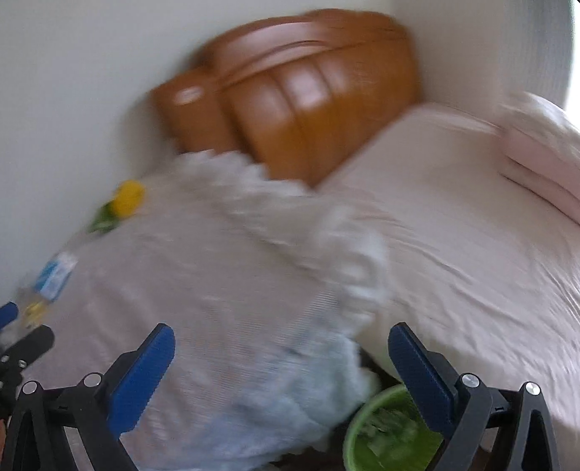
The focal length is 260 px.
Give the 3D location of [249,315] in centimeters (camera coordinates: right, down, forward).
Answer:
(-4.2, 8.4, 25.9)

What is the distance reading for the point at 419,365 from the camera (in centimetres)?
7.7

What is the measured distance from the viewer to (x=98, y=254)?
0.385m

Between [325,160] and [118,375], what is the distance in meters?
0.865

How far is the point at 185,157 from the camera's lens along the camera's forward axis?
0.521 m

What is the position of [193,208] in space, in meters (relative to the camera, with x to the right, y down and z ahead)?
(-0.157, -0.046, 0.402)

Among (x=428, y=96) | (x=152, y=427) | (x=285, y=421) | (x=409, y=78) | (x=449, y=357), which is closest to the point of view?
(x=152, y=427)

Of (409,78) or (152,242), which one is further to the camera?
(409,78)

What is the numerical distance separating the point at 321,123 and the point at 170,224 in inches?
23.05

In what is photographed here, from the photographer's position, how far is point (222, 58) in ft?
1.705

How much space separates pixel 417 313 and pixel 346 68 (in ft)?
2.704

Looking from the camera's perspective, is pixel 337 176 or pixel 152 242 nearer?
pixel 152 242

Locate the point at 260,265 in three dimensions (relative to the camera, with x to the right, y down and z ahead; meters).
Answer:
(-0.034, 0.035, 0.299)

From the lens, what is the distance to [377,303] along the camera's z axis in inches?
12.32

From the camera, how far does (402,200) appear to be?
771 mm

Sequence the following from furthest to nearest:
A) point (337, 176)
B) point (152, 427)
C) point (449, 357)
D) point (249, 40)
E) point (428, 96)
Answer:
1. point (428, 96)
2. point (337, 176)
3. point (249, 40)
4. point (449, 357)
5. point (152, 427)

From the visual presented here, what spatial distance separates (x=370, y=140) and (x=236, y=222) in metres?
0.881

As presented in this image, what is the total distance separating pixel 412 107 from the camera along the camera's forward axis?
48.13 inches

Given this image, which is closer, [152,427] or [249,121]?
[152,427]

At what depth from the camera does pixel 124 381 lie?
0.201 feet

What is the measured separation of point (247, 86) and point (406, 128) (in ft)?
2.697

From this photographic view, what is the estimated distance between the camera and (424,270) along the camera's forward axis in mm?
602

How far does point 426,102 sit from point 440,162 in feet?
2.296
